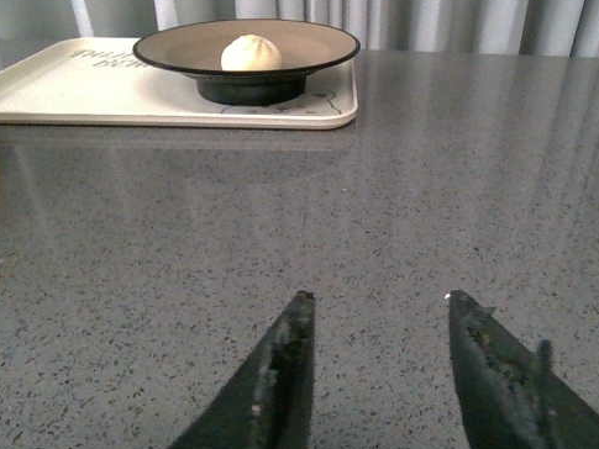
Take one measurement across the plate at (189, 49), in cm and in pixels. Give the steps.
Actual size ≈ 17.5 cm
Edge pixels: (145, 62), (341, 62)
Size in the image = 341 - 145 = 196 px
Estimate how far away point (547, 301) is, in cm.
25.4
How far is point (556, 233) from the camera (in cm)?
30.8
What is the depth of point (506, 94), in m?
0.539
